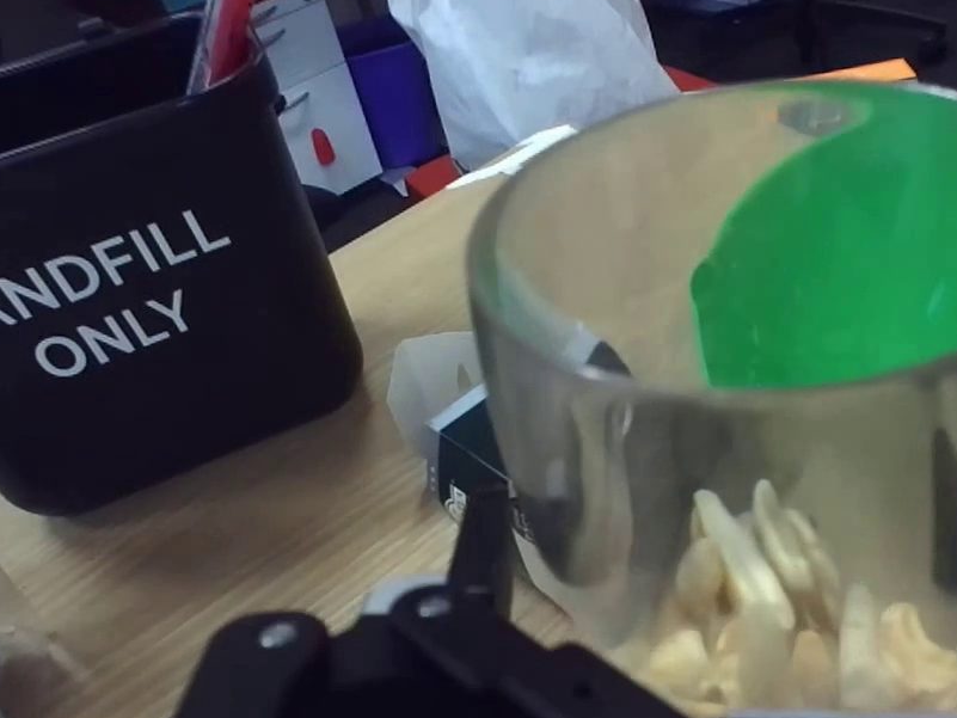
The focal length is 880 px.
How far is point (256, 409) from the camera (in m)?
0.402
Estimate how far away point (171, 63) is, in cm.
40.2
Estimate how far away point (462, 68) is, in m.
0.731
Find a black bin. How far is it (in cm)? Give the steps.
Pixel: (234, 394)
Endpoints: (13, 65), (146, 487)
Apparent size = sqrt((146 - 13)**2 + (487 - 65)**2) = 442 px
Physical size ~ 19.3 cm
Depth = focal length * physical size / apparent size = 880 * 19.3 / 442 = 38.4 cm
